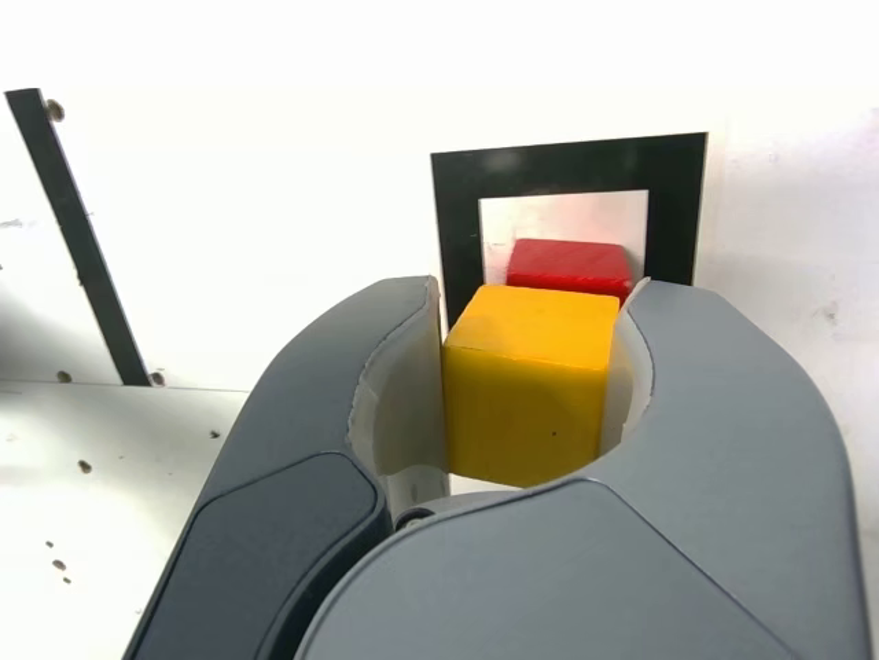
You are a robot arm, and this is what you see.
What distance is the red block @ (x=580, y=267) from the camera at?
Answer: ~17.8 cm
